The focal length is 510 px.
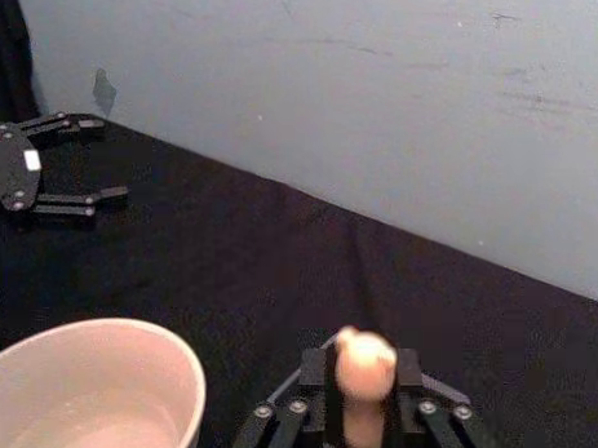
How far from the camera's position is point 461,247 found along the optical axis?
1.630 ft

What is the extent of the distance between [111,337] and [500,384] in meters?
0.260

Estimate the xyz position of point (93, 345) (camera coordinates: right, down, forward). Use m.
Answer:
(-0.122, 0.072, 0.314)

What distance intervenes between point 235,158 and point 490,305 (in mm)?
378

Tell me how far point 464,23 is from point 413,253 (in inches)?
8.32

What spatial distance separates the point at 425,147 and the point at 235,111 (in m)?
0.258

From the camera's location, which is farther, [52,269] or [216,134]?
[216,134]

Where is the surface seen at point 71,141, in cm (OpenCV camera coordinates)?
(-17.8, -6.5, 40.9)

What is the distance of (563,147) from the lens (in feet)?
1.293

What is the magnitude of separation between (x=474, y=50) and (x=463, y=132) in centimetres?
7.2

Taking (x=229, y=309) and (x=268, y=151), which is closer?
(x=229, y=309)

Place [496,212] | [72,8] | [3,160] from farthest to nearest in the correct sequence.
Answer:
1. [72,8]
2. [496,212]
3. [3,160]

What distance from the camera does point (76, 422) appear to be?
0.318 meters

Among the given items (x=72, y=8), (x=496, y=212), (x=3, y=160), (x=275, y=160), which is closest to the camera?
(x=3, y=160)

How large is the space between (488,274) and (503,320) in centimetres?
6.0

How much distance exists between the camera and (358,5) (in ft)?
1.507

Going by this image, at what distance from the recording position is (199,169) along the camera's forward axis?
0.655m

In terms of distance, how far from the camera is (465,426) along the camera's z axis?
12.6 cm

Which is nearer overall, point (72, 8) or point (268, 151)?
point (268, 151)

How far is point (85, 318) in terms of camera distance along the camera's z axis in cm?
42.7

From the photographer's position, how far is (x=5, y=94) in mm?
894

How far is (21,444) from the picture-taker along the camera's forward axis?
297 millimetres

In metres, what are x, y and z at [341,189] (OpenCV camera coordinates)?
(0.048, -0.039, 0.570)
